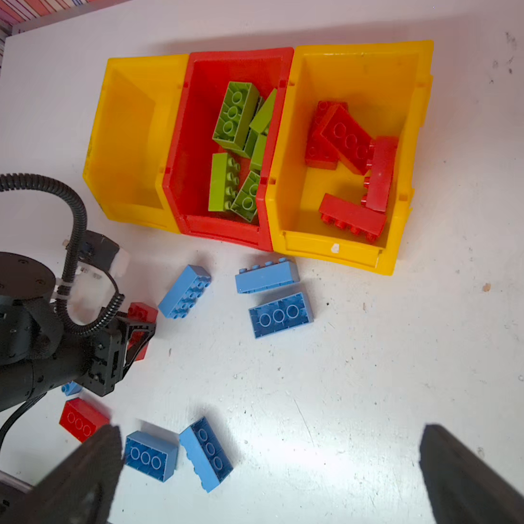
Query: What width must the gripper clear to close on the yellow bin located at (378, 77)?
(A) 54 millimetres (B) 25 millimetres (C) 11 millimetres (D) 118 millimetres
Result: (D)
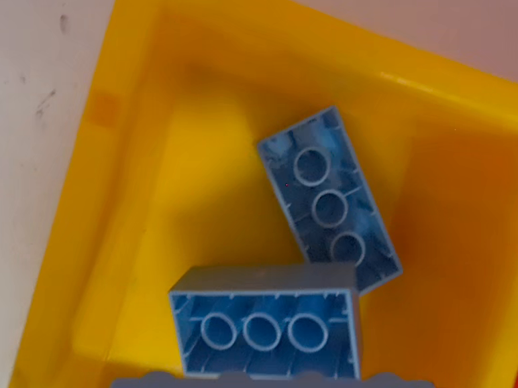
Query: What width must the gripper clear to close on the light blue studded plastic brick located at (308, 158)?
(A) 52 millimetres (B) 31 millimetres
Result: (B)
